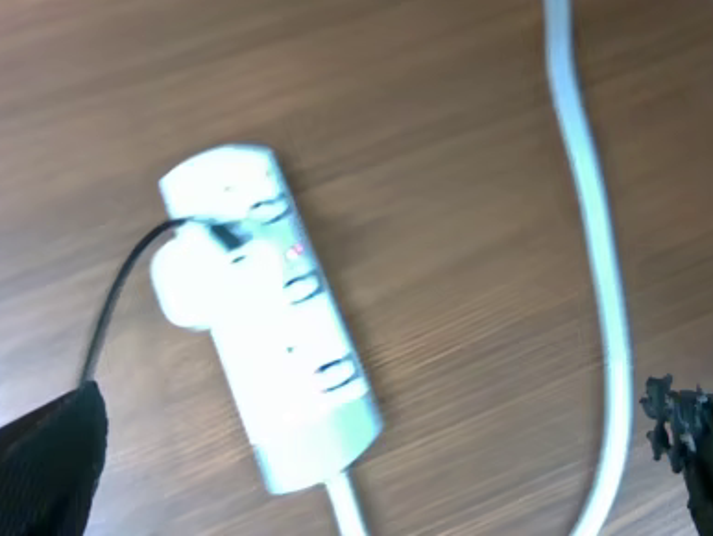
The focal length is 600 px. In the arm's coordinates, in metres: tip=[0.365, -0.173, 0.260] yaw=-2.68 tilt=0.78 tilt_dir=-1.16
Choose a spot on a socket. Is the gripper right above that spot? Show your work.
Socket: at (272, 331)
Where the gripper would land: (373, 421)
Offset right in the picture ≈ -0.059 m
Offset up in the picture ≈ 0.048 m
Picture right, in the arm's axes = (cos(yaw), sin(yaw)) = (cos(-2.68), sin(-2.68)) = (-0.895, -0.445)
Picture up, in the arm's axes = (-sin(yaw), cos(yaw)) = (0.445, -0.895)
Move = offset right · picture right + offset up · picture up = -0.059 · (-0.895, -0.445) + 0.048 · (0.445, -0.895) = (0.074, -0.017) m
New position = tip + move = (0.365, -0.173) + (0.074, -0.017) = (0.439, -0.190) m
Distance to move = √(0.074² + (-0.017)²) = 0.076 m
Lined up (within 0.02 m)? 0.076 ≥ 0.02, so no
